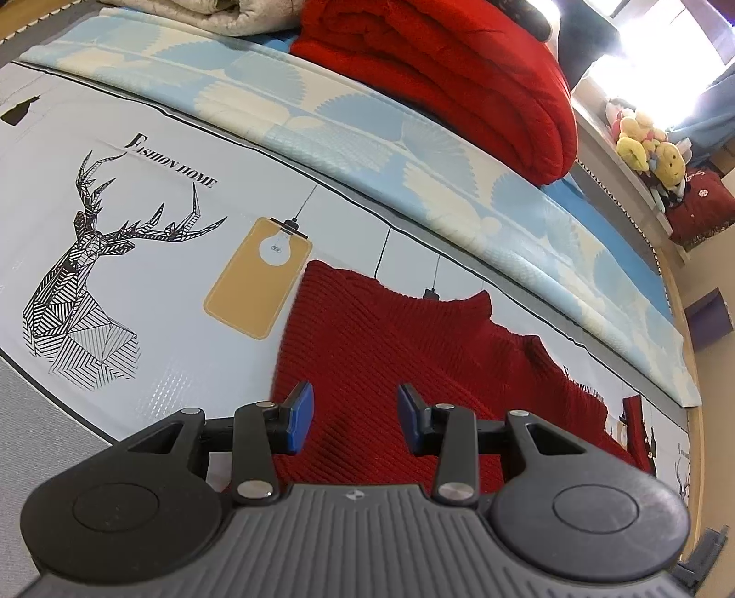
In camera coordinates, the spot at pixel <221, 360> has a depth of 0.255 m.
The camera's distance to the spot at pixel <295, 128> is greater than its distance to the spot at pixel <164, 338> by 0.154 m.
The 3D distance between the spot at pixel <295, 128> and the spot at pixel <221, 360> comes to 0.308 m.
In the comparison between the spot at pixel <133, 234> and the spot at pixel <137, 429>, the closer to the camera is the spot at pixel <137, 429>.
The direct distance between the spot at pixel <164, 338> and the spot at pixel <137, 429> works out to 0.076 m.
